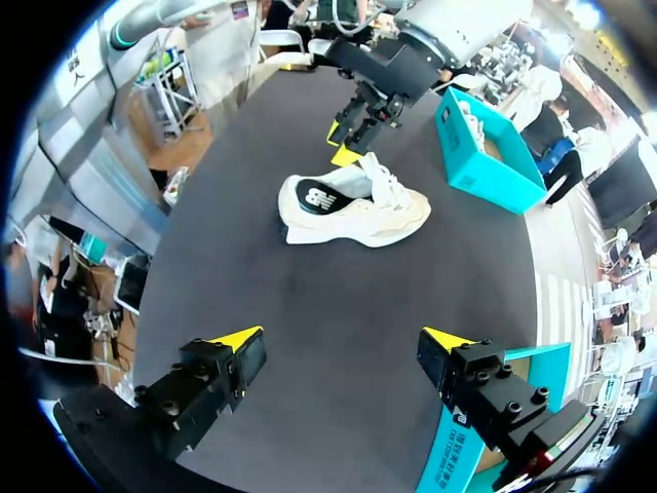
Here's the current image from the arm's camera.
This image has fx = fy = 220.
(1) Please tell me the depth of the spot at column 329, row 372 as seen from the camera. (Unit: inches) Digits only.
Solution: 12.6
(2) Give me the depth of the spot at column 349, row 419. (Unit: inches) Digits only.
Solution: 11.5
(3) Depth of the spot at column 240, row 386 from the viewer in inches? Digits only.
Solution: 2.9
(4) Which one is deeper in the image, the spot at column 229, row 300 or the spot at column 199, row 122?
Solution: spot at column 199, row 122
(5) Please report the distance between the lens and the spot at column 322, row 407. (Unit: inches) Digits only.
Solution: 11.7
